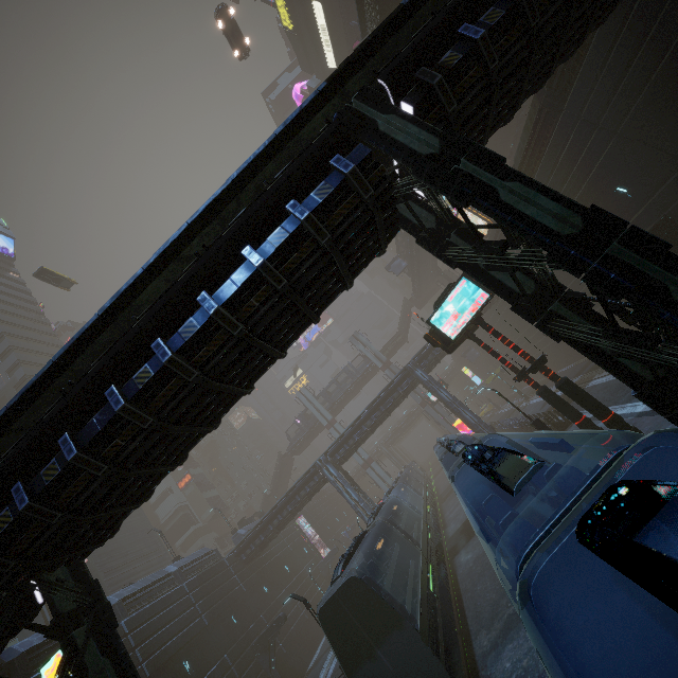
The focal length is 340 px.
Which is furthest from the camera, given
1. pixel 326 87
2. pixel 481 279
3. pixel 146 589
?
pixel 146 589

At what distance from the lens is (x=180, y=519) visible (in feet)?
210

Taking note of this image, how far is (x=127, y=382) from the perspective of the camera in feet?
23.0

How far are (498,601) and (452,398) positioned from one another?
1927 cm

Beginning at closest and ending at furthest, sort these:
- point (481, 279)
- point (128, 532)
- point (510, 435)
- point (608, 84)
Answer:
1. point (481, 279)
2. point (608, 84)
3. point (510, 435)
4. point (128, 532)

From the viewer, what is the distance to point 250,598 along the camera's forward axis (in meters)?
32.0

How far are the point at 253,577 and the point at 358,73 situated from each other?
41.0 meters

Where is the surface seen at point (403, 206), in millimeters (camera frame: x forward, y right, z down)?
(9648, 1824, -3784)

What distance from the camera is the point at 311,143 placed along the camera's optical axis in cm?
732

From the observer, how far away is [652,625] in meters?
2.74

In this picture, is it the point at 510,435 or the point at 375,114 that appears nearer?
the point at 375,114

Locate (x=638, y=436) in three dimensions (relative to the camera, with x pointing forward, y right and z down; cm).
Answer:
(1185, 1046, 343)

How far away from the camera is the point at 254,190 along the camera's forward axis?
7.40 m

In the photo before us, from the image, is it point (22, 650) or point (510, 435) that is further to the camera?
point (510, 435)

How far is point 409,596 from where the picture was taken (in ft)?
43.7

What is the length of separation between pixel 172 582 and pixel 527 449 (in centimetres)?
3025

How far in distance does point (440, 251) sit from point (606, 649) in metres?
7.75

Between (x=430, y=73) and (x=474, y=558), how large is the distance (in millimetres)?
25560

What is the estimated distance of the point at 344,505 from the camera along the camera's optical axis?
71.4 m

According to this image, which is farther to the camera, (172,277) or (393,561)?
(393,561)

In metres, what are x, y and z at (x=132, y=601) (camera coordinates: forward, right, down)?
(24.20, -14.71, 18.72)

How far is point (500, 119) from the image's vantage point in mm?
9188

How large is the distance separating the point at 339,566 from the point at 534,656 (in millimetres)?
7033
